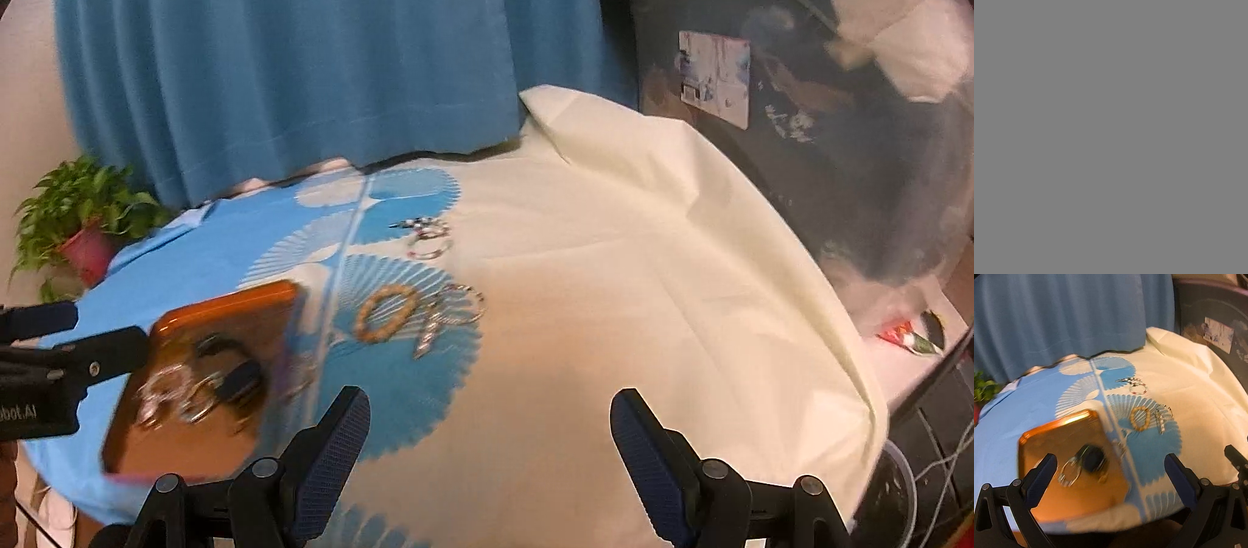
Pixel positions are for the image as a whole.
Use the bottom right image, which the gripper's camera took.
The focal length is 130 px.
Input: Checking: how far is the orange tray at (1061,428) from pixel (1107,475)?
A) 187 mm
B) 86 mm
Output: A)
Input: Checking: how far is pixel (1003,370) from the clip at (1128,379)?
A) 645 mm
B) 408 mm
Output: A)
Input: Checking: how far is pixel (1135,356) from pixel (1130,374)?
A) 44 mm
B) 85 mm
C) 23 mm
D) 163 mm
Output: D)
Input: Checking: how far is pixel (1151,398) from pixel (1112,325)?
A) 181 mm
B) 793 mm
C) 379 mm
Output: C)
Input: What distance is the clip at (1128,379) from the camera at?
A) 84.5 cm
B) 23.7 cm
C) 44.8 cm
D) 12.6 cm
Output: C)
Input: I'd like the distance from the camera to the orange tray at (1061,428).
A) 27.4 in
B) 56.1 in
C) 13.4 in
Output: C)
